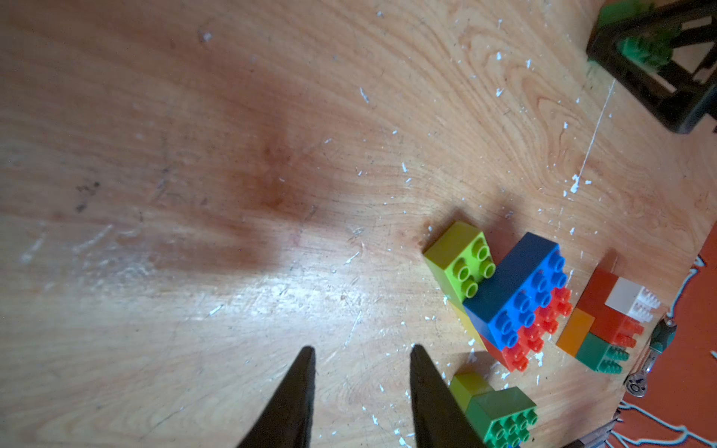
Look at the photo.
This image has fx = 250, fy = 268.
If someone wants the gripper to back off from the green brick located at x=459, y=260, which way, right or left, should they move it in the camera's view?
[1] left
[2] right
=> [1] left
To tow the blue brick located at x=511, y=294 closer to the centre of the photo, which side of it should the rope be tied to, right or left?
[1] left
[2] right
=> [1] left
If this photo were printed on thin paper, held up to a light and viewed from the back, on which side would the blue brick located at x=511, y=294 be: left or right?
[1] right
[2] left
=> [2] left
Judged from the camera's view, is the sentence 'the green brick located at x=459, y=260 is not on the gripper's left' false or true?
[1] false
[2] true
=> [2] true
